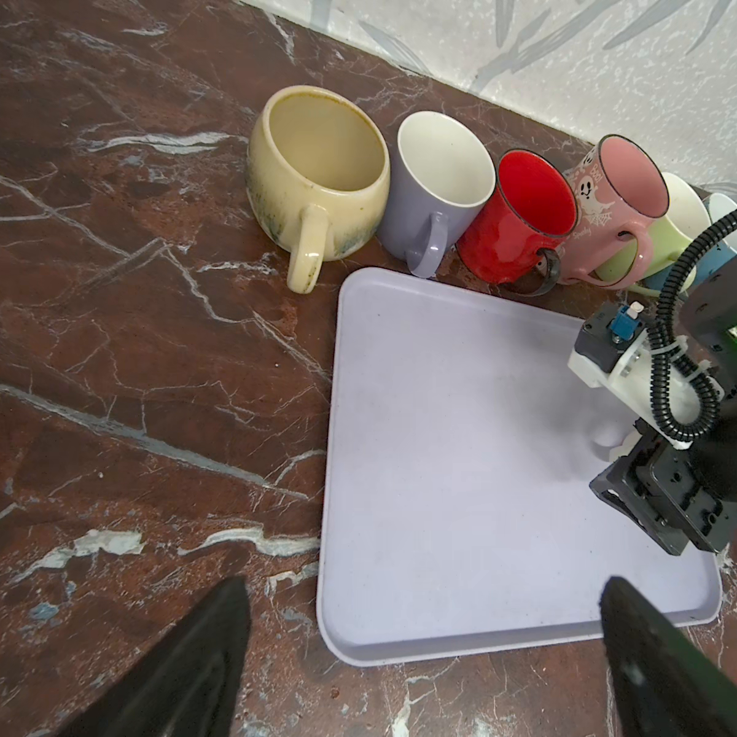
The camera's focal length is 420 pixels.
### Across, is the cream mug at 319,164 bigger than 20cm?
nope

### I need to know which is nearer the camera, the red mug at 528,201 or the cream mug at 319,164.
cream mug

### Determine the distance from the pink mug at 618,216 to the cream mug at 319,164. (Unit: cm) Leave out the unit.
26.1

